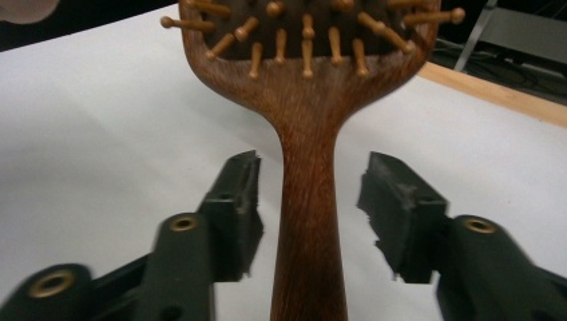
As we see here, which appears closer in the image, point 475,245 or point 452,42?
point 475,245

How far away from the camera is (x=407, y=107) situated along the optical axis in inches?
13.12

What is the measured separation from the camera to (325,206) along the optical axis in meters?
0.09

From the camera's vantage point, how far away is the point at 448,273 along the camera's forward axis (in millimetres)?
68

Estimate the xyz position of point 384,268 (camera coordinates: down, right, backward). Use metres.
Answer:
(0.074, 0.070, -0.199)

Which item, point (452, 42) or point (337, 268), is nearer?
point (337, 268)

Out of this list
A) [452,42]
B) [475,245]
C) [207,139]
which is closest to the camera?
[475,245]

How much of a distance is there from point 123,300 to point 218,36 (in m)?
0.09

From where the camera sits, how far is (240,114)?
314 millimetres

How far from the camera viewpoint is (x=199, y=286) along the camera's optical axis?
0.05 m

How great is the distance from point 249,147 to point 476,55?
1850 millimetres

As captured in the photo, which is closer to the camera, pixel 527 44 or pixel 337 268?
pixel 337 268

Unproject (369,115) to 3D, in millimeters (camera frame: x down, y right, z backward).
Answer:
(-49, 95, -320)

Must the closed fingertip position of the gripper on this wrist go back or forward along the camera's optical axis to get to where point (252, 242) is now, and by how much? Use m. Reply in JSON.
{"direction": "back", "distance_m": 0.027}

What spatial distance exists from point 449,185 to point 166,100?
301 millimetres

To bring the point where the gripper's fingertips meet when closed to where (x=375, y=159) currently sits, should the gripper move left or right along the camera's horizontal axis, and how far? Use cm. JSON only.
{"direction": "right", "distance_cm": 2.2}

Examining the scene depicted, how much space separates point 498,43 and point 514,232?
1.56 metres

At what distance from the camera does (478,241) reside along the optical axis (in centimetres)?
6.3

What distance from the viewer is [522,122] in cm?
32.1

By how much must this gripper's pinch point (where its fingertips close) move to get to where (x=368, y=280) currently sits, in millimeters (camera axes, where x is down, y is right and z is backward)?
(73, 48, -80)

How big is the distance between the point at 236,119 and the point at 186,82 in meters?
0.10

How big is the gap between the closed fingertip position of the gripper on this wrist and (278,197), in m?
0.13

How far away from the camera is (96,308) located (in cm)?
6.1

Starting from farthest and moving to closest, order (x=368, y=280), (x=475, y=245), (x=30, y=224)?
(x=30, y=224)
(x=368, y=280)
(x=475, y=245)

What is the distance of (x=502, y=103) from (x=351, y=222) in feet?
1.02

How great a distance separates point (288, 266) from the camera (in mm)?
81

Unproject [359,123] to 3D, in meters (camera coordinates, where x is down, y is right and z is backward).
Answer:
(-0.039, 0.081, -0.309)
